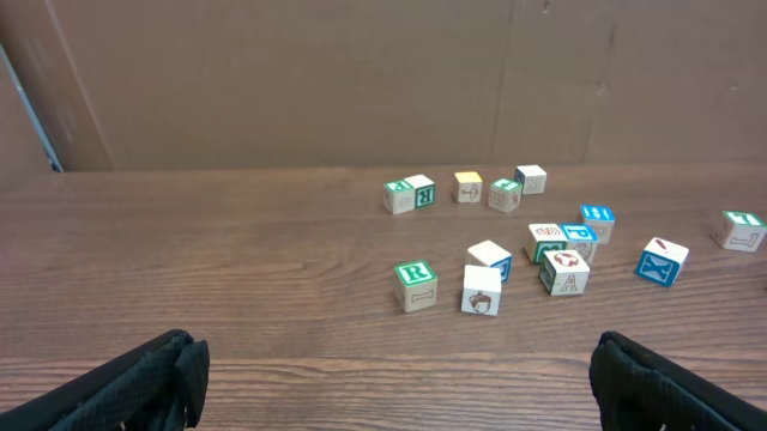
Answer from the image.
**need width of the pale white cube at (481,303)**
It's about 29 mm across.

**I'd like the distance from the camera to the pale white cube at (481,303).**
Estimated at 327 mm.

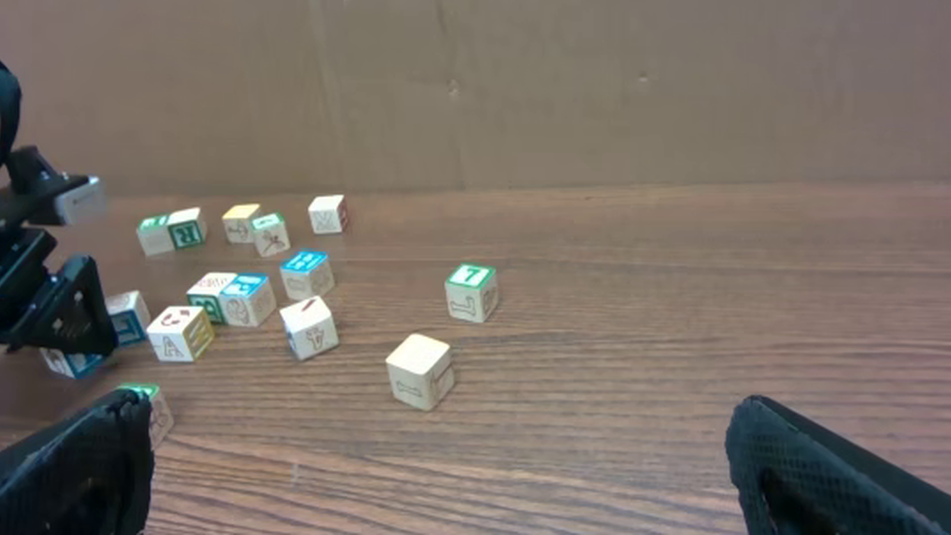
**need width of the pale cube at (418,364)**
It's about 46 mm across.

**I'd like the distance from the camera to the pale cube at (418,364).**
Estimated at 345 mm.

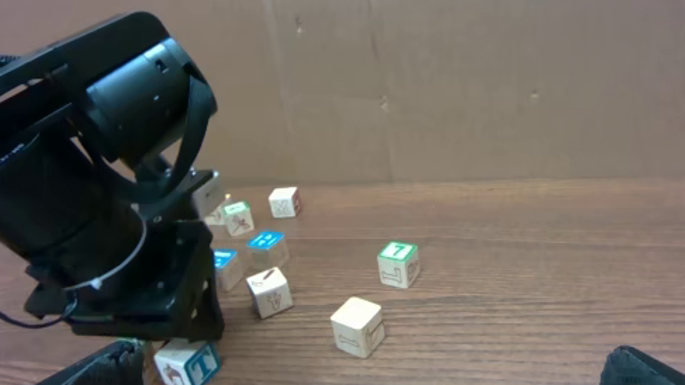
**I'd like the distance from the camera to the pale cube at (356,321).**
Estimated at 345 mm.

